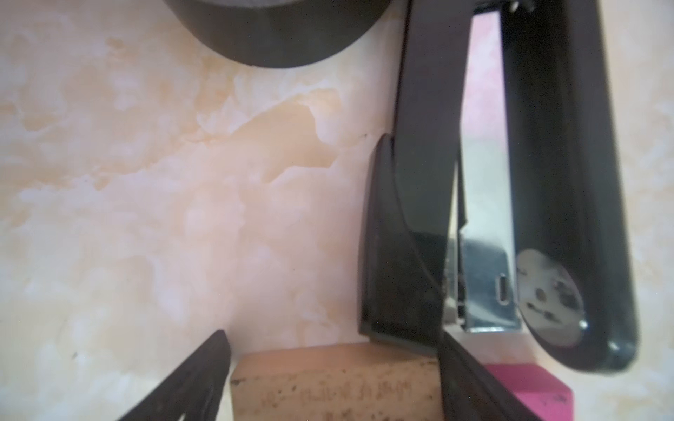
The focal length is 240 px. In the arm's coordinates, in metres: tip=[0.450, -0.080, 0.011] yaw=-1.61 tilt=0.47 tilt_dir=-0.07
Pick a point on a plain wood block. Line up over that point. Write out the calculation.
Plain wood block: pixel (335, 382)
Going straight down, the gripper lands at: (329, 342)
Offset right in the picture: about 0.001 m
Offset up in the picture: about -0.007 m
Picture right, in the arm's axes = (cos(yaw), sin(yaw)) = (cos(-1.61), sin(-1.61)) = (-0.039, -0.999)
Picture up, in the arm's axes = (-sin(yaw), cos(yaw)) = (0.999, -0.039)
Move = offset right * picture right + offset up * picture up = 0.001 * (-0.039, -0.999) + (-0.007) * (0.999, -0.039) = (-0.007, -0.001) m
New position = tip + move = (0.450, -0.080) + (-0.007, -0.001) = (0.443, -0.081) m
Length of the move = sqrt((-0.007)^2 + (-0.001)^2) = 0.007 m
Lined up before the move (within 0.02 m)? 0.007 < 0.02, so yes
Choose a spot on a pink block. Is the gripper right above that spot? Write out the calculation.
Pink block: pixel (528, 386)
Going straight down, the gripper lands at: (329, 342)
Offset right in the picture: about 0.071 m
Offset up in the picture: about -0.009 m
Picture right, in the arm's axes = (cos(yaw), sin(yaw)) = (cos(-1.61), sin(-1.61)) = (-0.039, -0.999)
Picture up, in the arm's axes = (-sin(yaw), cos(yaw)) = (0.999, -0.039)
Move = offset right * picture right + offset up * picture up = 0.071 * (-0.039, -0.999) + (-0.009) * (0.999, -0.039) = (-0.012, -0.071) m
New position = tip + move = (0.450, -0.080) + (-0.012, -0.071) = (0.438, -0.151) m
Length of the move = sqrt((-0.012)^2 + (-0.071)^2) = 0.072 m
Lined up (within 0.02 m)? 0.072 >= 0.02, so no
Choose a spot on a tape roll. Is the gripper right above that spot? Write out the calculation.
Tape roll: pixel (277, 32)
Going straight down, the gripper lands at: (329, 342)
Offset right in the picture: about -0.018 m
Offset up in the picture: about 0.105 m
Picture right, in the arm's axes = (cos(yaw), sin(yaw)) = (cos(-1.61), sin(-1.61)) = (-0.039, -0.999)
Picture up, in the arm's axes = (-sin(yaw), cos(yaw)) = (0.999, -0.039)
Move = offset right * picture right + offset up * picture up = -0.018 * (-0.039, -0.999) + 0.105 * (0.999, -0.039) = (0.106, 0.014) m
New position = tip + move = (0.450, -0.080) + (0.106, 0.014) = (0.556, -0.066) m
Length of the move = sqrt(0.106^2 + 0.014^2) = 0.107 m
Lined up (within 0.02 m)? 0.107 >= 0.02, so no
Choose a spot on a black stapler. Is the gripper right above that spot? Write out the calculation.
Black stapler: pixel (547, 182)
Going straight down, the gripper lands at: (329, 342)
Offset right in the picture: about 0.062 m
Offset up in the picture: about 0.057 m
Picture right, in the arm's axes = (cos(yaw), sin(yaw)) = (cos(-1.61), sin(-1.61)) = (-0.039, -0.999)
Picture up, in the arm's axes = (-sin(yaw), cos(yaw)) = (0.999, -0.039)
Move = offset right * picture right + offset up * picture up = 0.062 * (-0.039, -0.999) + 0.057 * (0.999, -0.039) = (0.055, -0.064) m
New position = tip + move = (0.450, -0.080) + (0.055, -0.064) = (0.505, -0.144) m
Length of the move = sqrt(0.055^2 + (-0.064)^2) = 0.084 m
Lined up (within 0.02 m)? 0.084 >= 0.02, so no
